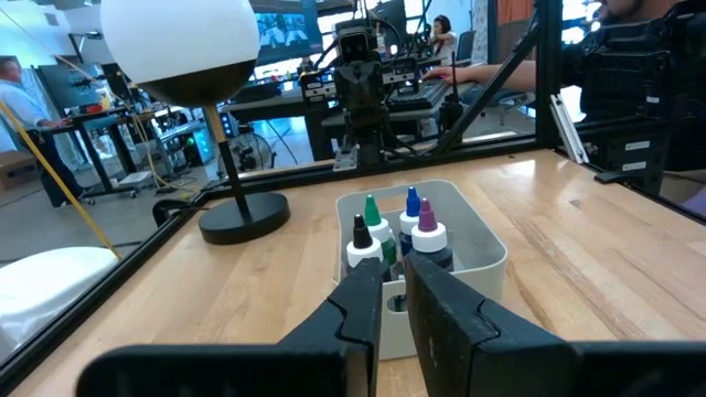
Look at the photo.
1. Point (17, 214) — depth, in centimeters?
399.2 cm
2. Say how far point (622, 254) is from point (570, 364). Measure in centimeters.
44.2 cm
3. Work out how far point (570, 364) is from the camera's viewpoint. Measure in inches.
1.4 in
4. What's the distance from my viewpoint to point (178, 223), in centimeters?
66.6 cm
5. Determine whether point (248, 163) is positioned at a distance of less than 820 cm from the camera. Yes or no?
Yes
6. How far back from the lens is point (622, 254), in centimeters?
38.5 cm
